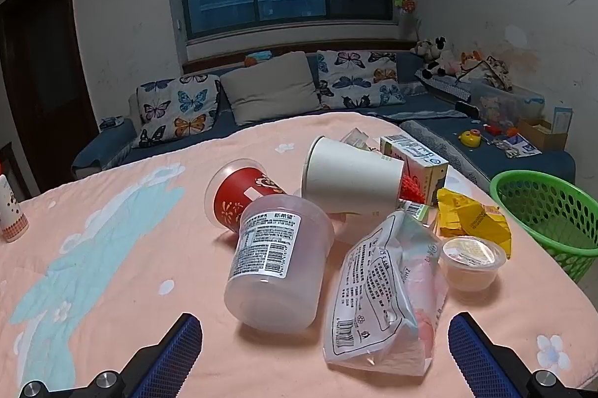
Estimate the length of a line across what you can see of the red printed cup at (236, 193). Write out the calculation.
Actual size: about 8.5 cm
Opposite edges: (208, 218), (264, 170)
Apparent size = sqrt((264 - 208)^2 + (218 - 170)^2) = 74 px
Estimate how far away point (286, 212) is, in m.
0.250
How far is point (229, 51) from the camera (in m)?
2.298
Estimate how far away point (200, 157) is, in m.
0.584
